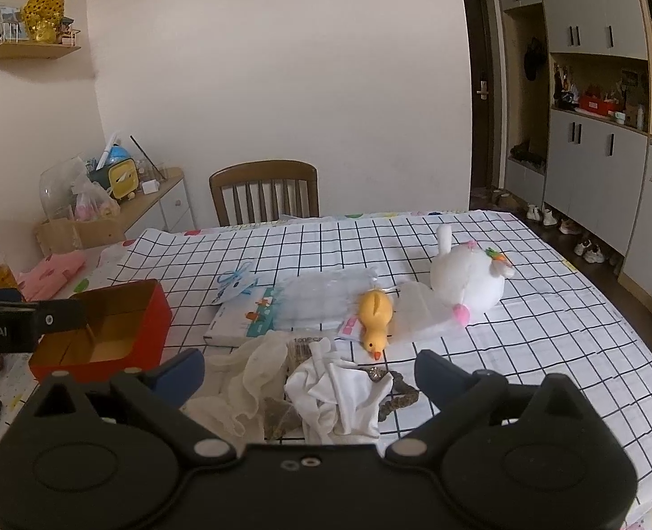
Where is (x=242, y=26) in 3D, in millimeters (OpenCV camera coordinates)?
(-313, -926, 1024)

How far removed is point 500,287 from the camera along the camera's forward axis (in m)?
0.394

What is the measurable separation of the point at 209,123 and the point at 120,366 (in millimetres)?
1158

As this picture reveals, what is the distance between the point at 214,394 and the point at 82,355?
0.269 m

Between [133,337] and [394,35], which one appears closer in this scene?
[133,337]

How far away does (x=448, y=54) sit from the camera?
3.694 ft

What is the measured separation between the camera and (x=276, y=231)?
0.712 metres

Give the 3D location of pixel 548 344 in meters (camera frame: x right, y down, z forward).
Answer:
(0.286, 0.099, 0.350)

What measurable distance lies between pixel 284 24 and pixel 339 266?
1.057 meters

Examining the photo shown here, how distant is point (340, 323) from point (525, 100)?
3145 mm

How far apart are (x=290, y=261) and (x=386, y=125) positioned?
36.87 inches

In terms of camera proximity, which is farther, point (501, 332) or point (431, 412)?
point (501, 332)

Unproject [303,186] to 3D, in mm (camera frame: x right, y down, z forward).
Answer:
(-86, -304, 1272)

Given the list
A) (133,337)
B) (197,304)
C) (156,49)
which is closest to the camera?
(133,337)

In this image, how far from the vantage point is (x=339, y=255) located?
60.0cm

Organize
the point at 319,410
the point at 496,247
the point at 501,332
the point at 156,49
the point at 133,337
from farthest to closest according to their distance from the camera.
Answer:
the point at 156,49, the point at 496,247, the point at 133,337, the point at 501,332, the point at 319,410

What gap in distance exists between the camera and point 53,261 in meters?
0.650

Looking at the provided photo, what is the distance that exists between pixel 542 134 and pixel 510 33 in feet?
3.240

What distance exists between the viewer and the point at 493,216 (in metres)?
0.700

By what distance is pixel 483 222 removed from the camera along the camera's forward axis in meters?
0.677

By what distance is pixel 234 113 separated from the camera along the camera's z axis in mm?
1201

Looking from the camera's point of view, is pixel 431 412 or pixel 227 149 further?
pixel 227 149

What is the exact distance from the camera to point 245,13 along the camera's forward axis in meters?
0.998
